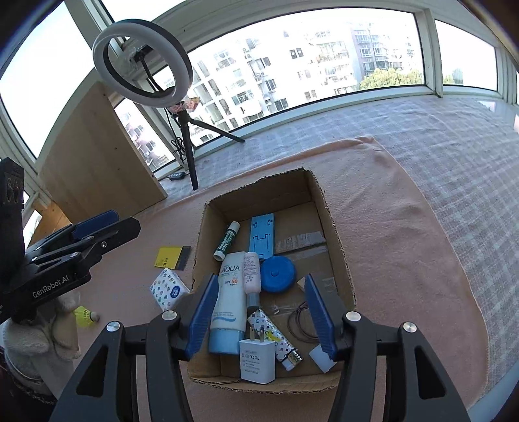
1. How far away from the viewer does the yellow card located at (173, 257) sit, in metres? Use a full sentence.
The z-distance from the camera to the yellow card located at (173, 257) is 0.362m.
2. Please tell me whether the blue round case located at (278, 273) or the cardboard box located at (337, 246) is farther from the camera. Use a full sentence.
For the blue round case located at (278, 273) versus the cardboard box located at (337, 246), the deeper object is the blue round case.
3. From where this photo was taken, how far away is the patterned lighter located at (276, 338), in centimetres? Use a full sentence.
From where the picture was taken, the patterned lighter located at (276, 338) is about 19.4cm away.
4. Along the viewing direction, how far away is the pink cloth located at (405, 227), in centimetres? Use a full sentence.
The z-distance from the camera to the pink cloth located at (405, 227) is 22.0cm.
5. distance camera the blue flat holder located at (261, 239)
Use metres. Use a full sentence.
The blue flat holder located at (261, 239) is at a depth of 0.289m.
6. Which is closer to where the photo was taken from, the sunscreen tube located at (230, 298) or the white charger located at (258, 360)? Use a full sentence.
Checking the sunscreen tube located at (230, 298) against the white charger located at (258, 360), the one with less depth is the white charger.
